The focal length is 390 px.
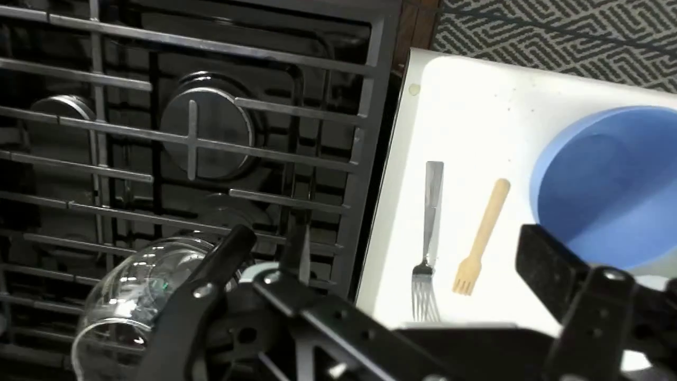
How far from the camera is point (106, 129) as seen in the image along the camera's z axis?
426 mm

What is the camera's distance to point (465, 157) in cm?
44.5

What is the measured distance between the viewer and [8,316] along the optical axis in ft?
1.729

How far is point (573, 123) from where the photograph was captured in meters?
0.411

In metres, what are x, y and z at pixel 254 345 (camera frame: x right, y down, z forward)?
(-0.025, 0.045, 0.114)

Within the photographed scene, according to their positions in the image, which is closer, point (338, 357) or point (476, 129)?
point (338, 357)

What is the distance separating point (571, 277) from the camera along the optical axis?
125mm

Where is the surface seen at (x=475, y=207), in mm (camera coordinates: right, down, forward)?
(161, 18, 465)

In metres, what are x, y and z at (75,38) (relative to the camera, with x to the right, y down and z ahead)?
(-0.287, -0.166, 0.421)

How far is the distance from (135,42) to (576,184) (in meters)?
0.513

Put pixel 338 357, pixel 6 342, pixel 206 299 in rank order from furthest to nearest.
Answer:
pixel 6 342 → pixel 206 299 → pixel 338 357

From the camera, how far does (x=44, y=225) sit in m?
0.498

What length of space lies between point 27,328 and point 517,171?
670mm

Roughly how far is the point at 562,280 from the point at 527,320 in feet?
1.463

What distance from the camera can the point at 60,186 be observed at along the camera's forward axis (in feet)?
1.579

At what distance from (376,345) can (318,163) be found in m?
0.357

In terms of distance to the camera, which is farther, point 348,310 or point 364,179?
point 364,179

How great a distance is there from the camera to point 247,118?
1.454ft

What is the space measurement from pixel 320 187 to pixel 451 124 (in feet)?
0.550

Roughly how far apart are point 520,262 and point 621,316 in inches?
2.69

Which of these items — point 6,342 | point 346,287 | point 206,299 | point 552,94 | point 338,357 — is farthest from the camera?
point 6,342

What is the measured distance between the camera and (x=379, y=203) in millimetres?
474
